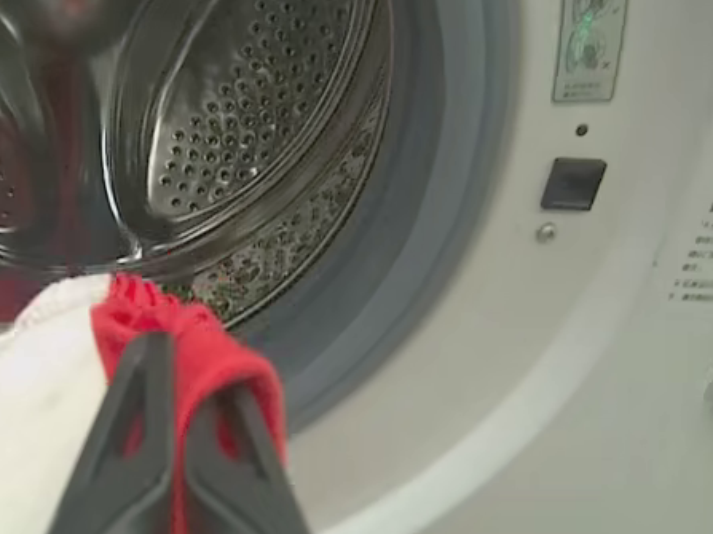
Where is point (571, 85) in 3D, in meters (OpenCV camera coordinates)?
(0.073, -0.063, 0.292)

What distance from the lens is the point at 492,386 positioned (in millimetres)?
352

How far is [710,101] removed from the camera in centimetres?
29.3

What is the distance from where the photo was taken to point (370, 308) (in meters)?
0.312

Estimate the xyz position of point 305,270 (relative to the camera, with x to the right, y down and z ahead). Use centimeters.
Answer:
(-2.2, 0.2, 33.5)

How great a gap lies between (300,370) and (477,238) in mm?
87

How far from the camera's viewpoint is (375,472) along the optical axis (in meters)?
0.359

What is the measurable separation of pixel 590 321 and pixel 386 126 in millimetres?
117

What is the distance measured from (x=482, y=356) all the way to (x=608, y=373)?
0.050m

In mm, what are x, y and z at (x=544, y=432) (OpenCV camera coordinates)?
(78, 71, 351)

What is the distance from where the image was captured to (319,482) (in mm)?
354

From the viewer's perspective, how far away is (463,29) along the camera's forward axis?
0.264 m

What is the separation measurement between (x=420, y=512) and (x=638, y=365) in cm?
11.2

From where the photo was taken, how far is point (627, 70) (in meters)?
0.295

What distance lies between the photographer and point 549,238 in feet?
1.052

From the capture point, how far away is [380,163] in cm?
30.9
